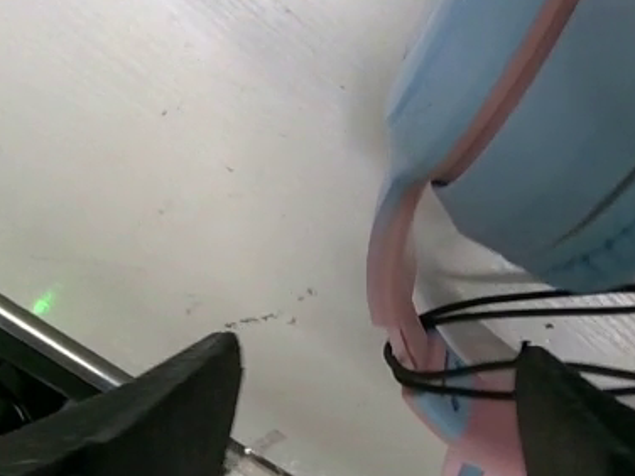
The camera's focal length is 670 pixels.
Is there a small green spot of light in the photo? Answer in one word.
Yes
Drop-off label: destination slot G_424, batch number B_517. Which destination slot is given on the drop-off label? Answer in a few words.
Slot G_424
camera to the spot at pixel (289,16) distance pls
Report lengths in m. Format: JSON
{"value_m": 0.177}
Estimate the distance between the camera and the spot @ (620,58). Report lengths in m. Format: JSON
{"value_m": 0.089}
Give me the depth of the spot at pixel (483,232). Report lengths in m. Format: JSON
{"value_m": 0.117}
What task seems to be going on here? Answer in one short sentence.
A gripper seems to be reaching to grasp or handle an item on a surface.
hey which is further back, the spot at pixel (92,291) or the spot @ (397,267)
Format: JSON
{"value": "spot at pixel (92,291)"}
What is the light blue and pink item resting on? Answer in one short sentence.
It is resting on a scuffed white surface.
